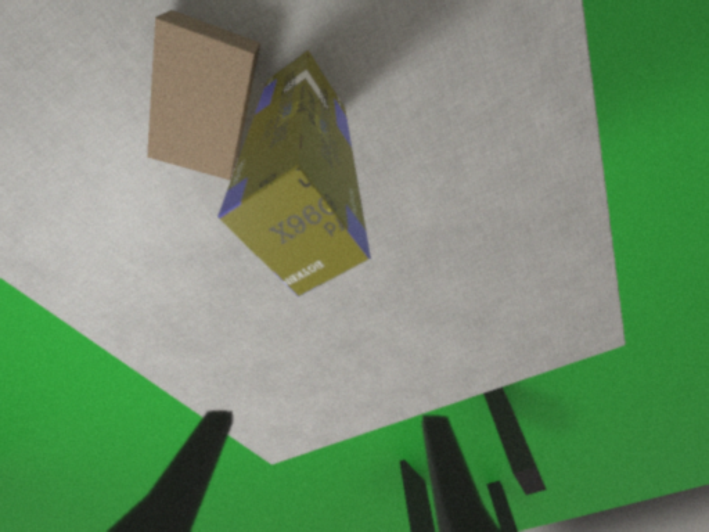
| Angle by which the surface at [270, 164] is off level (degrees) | 90 |
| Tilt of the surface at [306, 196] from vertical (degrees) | 90 |
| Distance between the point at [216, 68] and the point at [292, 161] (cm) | 20.2 |
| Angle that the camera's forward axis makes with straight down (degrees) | 39 |
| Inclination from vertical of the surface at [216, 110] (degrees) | 90 |
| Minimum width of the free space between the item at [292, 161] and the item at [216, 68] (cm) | 1.2 |
